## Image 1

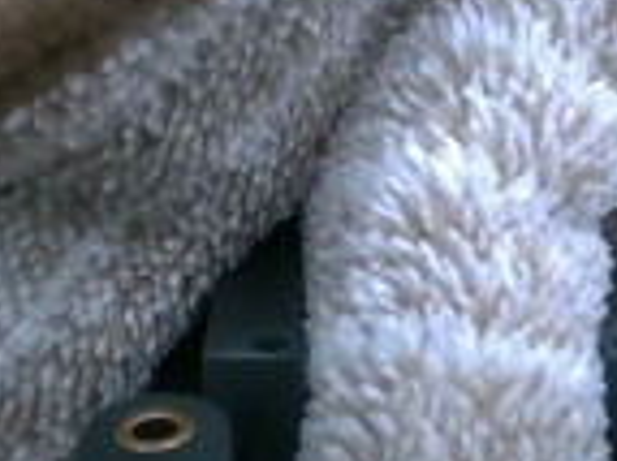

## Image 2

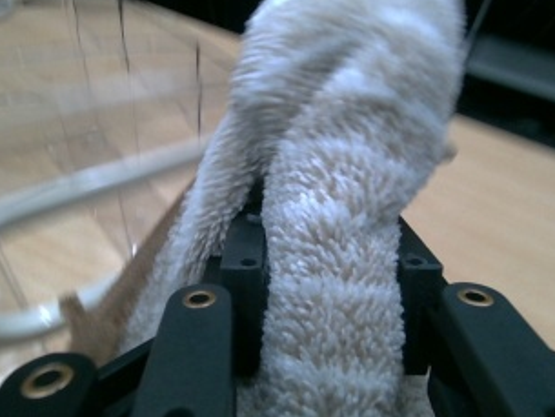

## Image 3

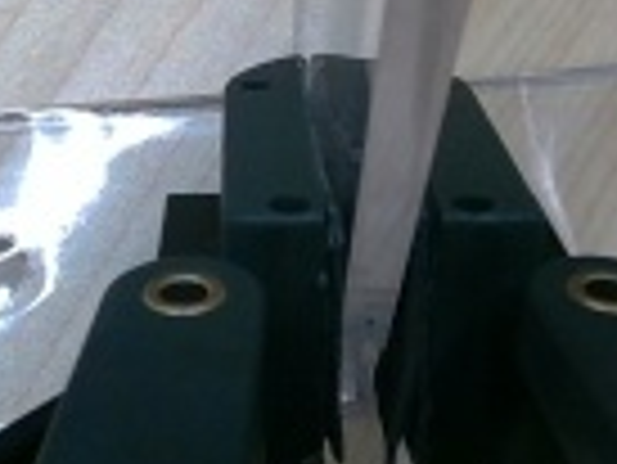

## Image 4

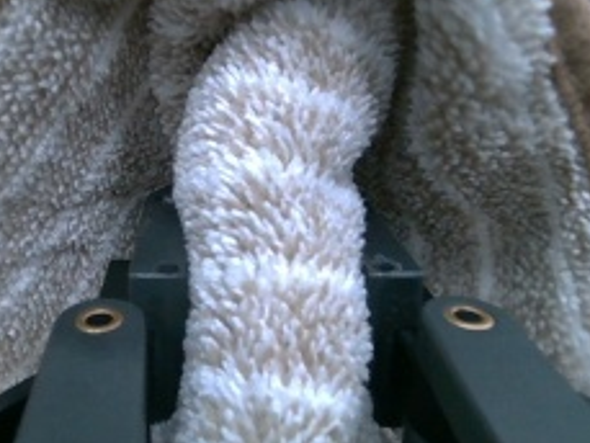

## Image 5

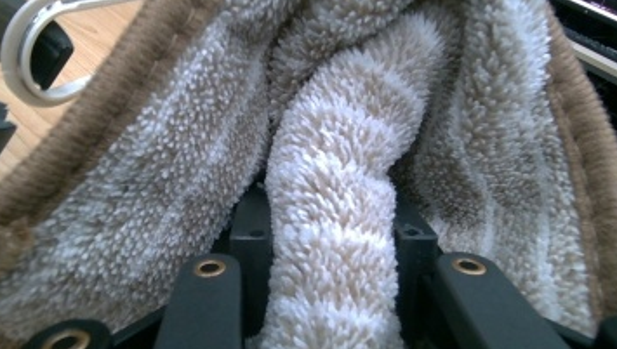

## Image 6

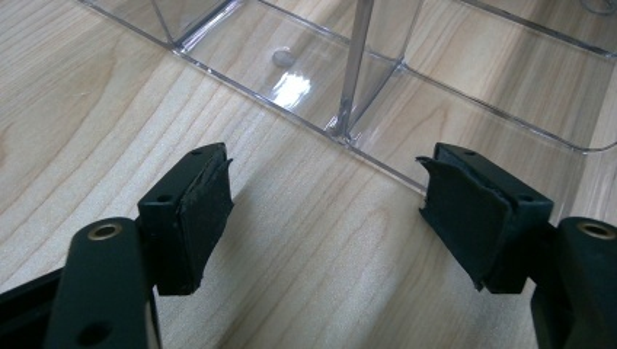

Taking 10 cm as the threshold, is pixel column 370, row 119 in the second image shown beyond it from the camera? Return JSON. {"answer": false}
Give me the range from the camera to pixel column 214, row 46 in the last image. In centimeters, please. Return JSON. {"answer_cm": 13.8}
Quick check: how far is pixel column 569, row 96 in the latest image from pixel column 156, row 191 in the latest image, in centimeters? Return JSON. {"answer_cm": 15.5}
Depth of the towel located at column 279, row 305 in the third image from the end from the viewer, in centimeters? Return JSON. {"answer_cm": 6.9}
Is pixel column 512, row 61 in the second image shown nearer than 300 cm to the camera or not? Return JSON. {"answer": true}
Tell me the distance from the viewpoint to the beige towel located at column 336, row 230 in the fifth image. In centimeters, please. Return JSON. {"answer_cm": 7.0}
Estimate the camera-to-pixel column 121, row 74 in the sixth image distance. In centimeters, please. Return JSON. {"answer_cm": 13.0}
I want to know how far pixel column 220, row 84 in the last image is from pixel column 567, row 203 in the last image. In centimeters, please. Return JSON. {"answer_cm": 13.4}
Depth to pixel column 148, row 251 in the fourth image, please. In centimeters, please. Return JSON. {"answer_cm": 7.5}
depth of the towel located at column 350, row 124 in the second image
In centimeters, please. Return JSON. {"answer_cm": 7.5}
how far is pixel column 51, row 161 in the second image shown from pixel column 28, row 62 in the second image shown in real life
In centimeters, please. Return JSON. {"answer_cm": 18.3}
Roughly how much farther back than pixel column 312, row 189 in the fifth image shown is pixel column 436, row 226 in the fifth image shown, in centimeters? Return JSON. {"answer_cm": 2.4}
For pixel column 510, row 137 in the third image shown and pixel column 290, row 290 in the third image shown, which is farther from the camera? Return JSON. {"answer": "pixel column 510, row 137 in the third image shown"}
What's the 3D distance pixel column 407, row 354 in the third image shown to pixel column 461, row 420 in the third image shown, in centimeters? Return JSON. {"answer_cm": 0.7}
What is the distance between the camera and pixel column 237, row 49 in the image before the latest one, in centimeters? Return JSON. {"answer_cm": 7.7}
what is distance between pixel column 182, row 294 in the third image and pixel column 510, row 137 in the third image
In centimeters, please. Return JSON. {"answer_cm": 6.5}
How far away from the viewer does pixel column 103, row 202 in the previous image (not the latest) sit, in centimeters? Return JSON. {"answer_cm": 9.0}
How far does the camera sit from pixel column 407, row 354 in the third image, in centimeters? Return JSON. {"answer_cm": 8.4}
